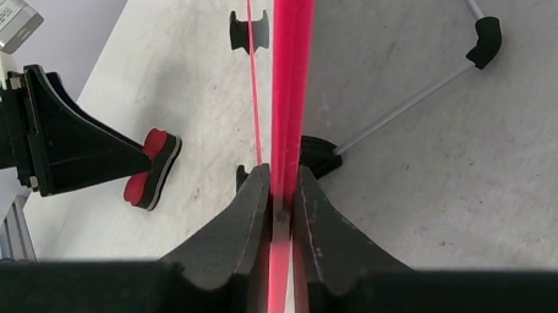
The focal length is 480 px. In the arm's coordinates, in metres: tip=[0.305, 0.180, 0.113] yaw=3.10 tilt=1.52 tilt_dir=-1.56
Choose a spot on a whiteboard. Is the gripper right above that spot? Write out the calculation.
Whiteboard: pixel (431, 179)
Spot straight below the gripper: (446, 257)
Gap right in the picture ≈ 0.000 m
Gap up in the picture ≈ 0.038 m
Picture right, in the arm's axes = (cos(yaw), sin(yaw)) = (cos(3.10), sin(3.10)) = (-0.999, 0.042)
Picture up, in the arm's axes = (-sin(yaw), cos(yaw)) = (-0.042, -0.999)
Move = gap right × picture right + gap up × picture up = 0.000 × (-0.999, 0.042) + 0.038 × (-0.042, -0.999) = (-0.002, -0.038) m
Target = tip + move = (0.305, 0.180) + (-0.002, -0.038) = (0.303, 0.142) m
Length of the move = √((-0.002)² + (-0.038)²) = 0.038 m
Lined up (within 0.02 m)? 0.038 ≥ 0.02, so no
